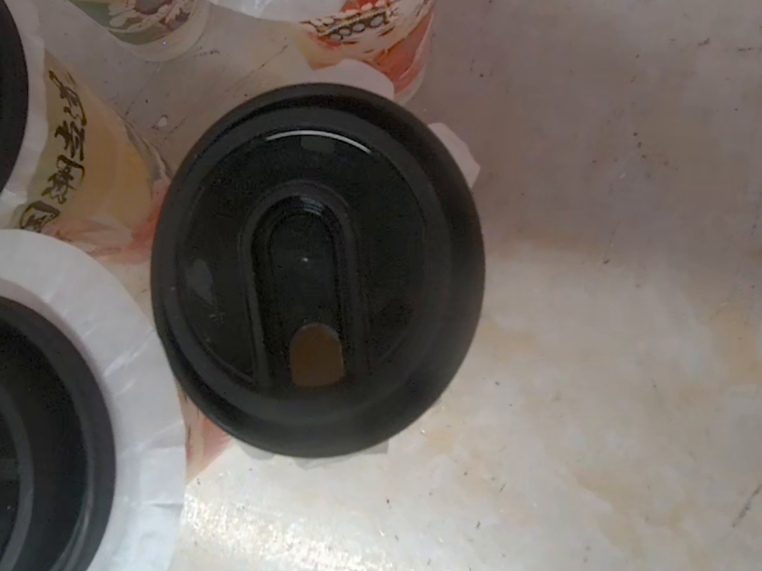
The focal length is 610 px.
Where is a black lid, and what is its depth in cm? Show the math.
Position in the image: (315, 268)
Opposite edges: (152, 270), (483, 270)
Size in the image = 483 − 152 = 331 px
Real size ≈ 8.2 cm
Distance = focal length × real size ÷ size in the image = 610 × 8.2 ÷ 331 = 15.1 cm
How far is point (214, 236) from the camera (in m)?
0.153
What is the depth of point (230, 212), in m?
0.153
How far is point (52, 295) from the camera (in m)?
0.170
